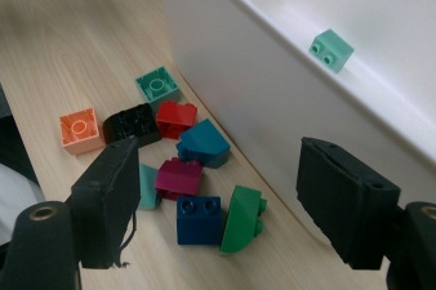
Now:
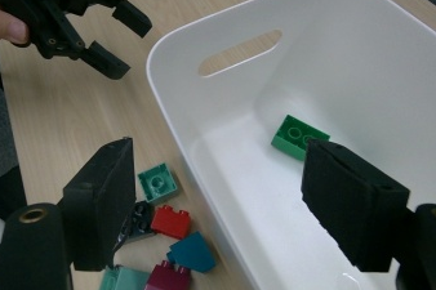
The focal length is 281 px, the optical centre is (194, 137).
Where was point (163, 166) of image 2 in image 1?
[161, 70]
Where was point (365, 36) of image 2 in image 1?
out of view
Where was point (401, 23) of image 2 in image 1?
out of view
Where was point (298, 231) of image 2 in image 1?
hidden
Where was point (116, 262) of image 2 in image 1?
hidden
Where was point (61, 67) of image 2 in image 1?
[39, 1]
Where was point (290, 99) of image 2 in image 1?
[284, 3]
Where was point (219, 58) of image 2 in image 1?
out of view
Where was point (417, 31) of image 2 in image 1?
out of view
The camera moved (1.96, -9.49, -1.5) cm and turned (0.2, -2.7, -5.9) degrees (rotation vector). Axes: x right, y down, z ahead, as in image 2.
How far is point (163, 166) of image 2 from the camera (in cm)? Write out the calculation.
In image 1: (161, 70)
Lens distortion: small
Without the rotation = (161, 70) rotated by (-0.2, 2.7, 5.9) degrees = (181, 69)
Parallax in y = 69 − 166 = -97 px
Pixels from centre = 69 − 137 = -68 px
Depth = (focal length × move down − pixels from centre × move ahead) ÷ parallax = (281 × (-9.49) − (-68) × (-1.5)) ÷ (-97) = (-2666.69 − 102) ÷ (-97) = -2768.69 ÷ (-97) = 28.5 cm
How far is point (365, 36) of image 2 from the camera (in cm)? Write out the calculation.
In image 1: out of view, so can't triangulate
Depth ≈ 22.3 cm
